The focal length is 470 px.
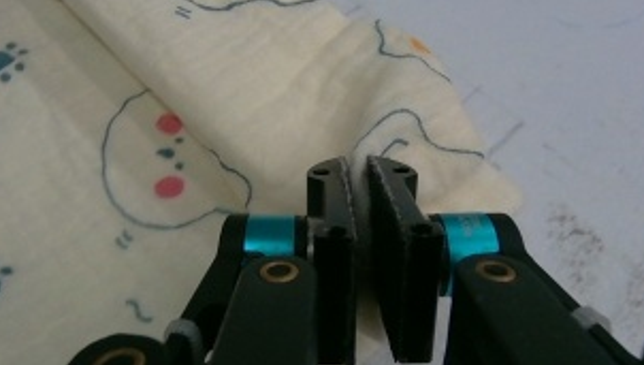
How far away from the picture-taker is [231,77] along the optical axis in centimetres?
11.2

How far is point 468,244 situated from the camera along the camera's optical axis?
7.8cm

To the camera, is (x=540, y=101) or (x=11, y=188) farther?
(x=540, y=101)

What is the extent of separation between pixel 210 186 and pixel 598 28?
0.573ft

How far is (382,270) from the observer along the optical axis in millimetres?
87

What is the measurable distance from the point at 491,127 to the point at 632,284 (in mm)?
63

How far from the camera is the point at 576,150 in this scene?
0.160m

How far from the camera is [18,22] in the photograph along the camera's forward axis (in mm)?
162

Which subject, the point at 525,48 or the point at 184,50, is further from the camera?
the point at 525,48

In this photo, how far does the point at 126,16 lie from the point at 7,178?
60 mm

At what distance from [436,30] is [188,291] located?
13.6 cm

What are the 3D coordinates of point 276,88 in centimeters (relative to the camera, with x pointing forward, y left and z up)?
(10.9, 1.1, 2.2)

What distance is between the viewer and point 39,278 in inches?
4.58

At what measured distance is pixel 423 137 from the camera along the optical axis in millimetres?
102

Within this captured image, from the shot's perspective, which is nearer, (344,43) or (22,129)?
(344,43)

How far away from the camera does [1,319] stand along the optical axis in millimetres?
110

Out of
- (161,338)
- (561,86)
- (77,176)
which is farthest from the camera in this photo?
(561,86)

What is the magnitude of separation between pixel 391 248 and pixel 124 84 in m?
0.114

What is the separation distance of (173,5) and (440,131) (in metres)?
0.090

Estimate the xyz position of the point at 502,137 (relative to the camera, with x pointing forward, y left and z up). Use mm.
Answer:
(159, -61, 15)

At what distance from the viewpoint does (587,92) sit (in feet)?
0.577

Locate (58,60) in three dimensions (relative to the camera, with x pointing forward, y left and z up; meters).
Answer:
(0.155, 0.090, 0.041)

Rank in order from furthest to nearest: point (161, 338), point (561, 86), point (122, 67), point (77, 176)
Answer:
point (561, 86) → point (122, 67) → point (77, 176) → point (161, 338)
